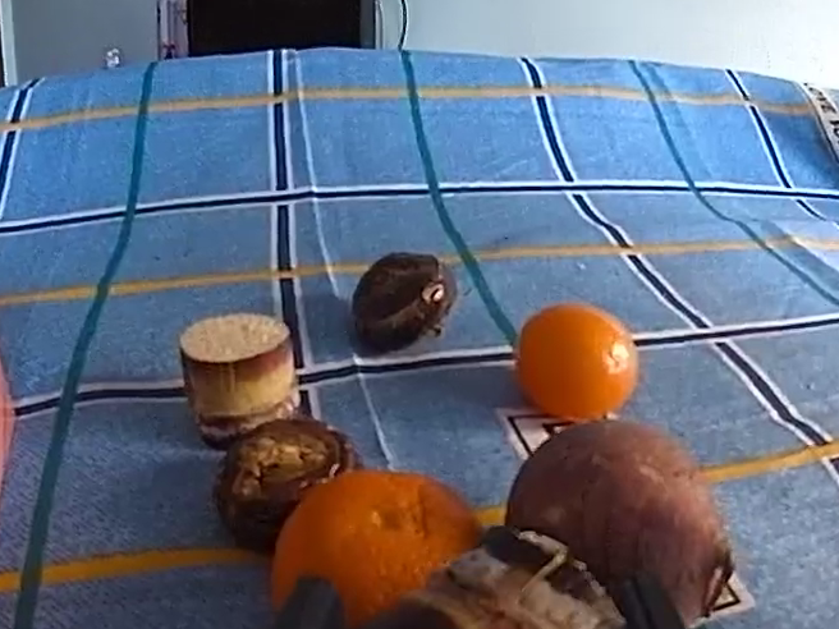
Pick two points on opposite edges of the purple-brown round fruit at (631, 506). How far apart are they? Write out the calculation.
Real size: about 4.5 cm
Edges: (539, 449), (731, 568)
Size in the image = sqrt((731 - 539)^2 + (568 - 449)^2) = 226 px
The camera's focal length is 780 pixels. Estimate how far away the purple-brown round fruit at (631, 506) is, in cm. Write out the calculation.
Distance from the camera = focal length * real size / size in the image = 780 * 4.5 / 226 = 15.5 cm
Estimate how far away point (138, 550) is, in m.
0.180
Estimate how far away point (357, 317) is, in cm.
26.6
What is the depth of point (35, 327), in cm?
26.3
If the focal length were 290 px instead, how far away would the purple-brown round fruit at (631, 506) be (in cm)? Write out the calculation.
Distance from the camera = focal length * real size / size in the image = 290 * 4.5 / 226 = 5.8 cm
